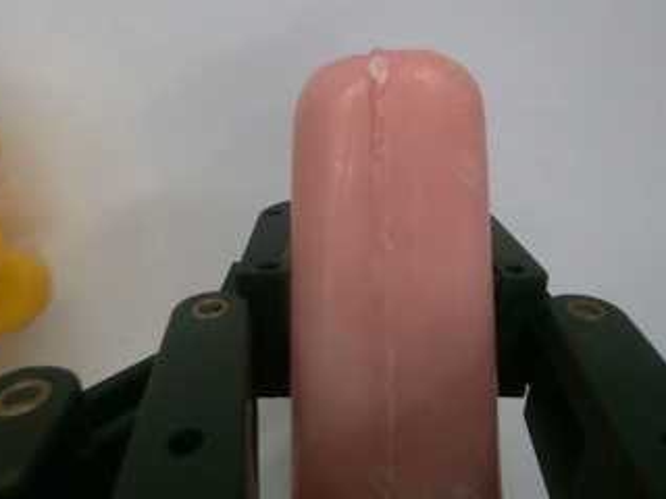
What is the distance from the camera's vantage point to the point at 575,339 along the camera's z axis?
0.224ft

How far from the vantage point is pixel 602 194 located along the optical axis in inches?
6.71

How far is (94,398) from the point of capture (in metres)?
0.068

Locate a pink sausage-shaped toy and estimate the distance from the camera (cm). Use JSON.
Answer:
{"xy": [388, 281], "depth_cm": 6.9}

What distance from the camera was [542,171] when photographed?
0.565 feet

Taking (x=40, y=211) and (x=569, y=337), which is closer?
(x=569, y=337)

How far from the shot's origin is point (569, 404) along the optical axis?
0.067 metres

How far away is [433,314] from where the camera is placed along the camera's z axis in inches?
2.72

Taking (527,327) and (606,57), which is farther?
(606,57)

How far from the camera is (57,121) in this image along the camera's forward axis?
6.86 inches

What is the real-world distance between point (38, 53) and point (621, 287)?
24.2cm

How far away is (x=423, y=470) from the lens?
0.067m

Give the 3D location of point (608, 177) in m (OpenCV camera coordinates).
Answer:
(0.107, -0.028, 0.172)

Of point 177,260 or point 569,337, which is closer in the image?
point 569,337

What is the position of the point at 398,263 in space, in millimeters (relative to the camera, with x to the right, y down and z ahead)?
(10, 2, 69)

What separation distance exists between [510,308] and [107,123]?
0.533ft

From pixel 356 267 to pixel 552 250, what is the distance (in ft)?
0.398

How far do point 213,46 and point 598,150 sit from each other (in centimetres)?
16.0
